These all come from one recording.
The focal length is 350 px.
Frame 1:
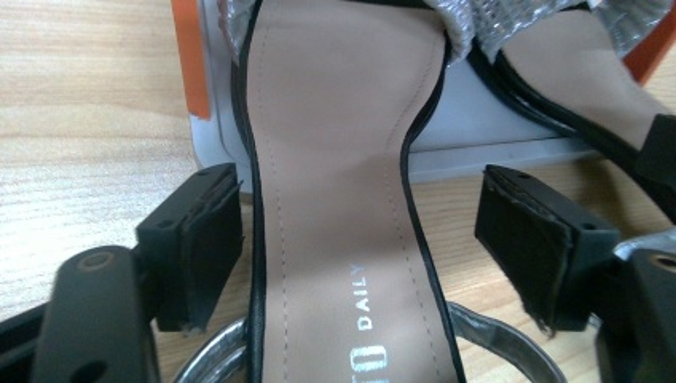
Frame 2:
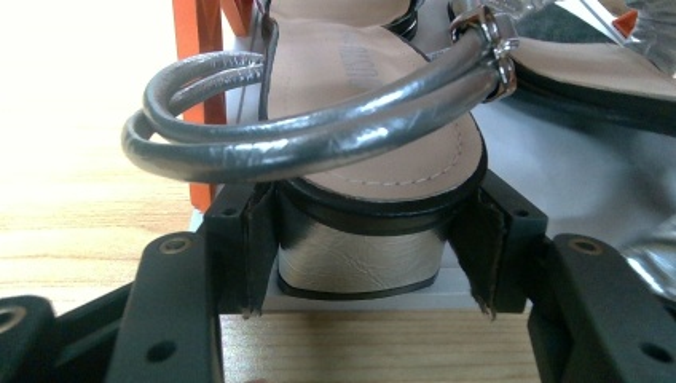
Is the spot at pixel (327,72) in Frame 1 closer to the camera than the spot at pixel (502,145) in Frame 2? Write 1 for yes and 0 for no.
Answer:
1
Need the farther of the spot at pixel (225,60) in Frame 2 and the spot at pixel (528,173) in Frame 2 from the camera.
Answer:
the spot at pixel (528,173) in Frame 2
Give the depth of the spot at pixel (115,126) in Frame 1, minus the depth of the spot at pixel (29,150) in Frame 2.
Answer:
-0.9 in
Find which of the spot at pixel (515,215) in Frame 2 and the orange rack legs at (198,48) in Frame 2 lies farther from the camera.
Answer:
the orange rack legs at (198,48) in Frame 2
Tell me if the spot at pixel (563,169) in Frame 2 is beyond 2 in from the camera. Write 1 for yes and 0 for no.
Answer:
1
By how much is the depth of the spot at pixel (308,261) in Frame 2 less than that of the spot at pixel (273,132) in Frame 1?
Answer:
0.8 in
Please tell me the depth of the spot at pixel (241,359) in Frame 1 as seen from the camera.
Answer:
3.8 in
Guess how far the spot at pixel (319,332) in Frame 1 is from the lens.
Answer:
3.0 in
